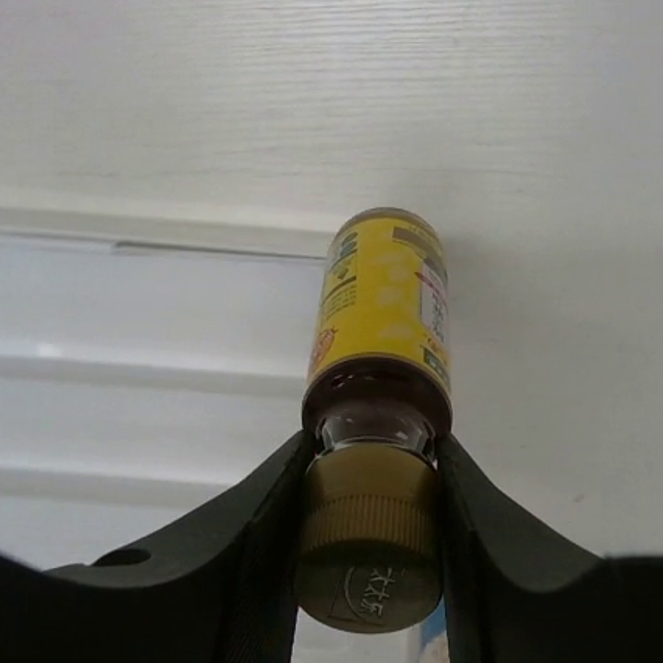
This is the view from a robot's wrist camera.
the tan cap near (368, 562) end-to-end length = 35 millimetres.
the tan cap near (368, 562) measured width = 24 millimetres.
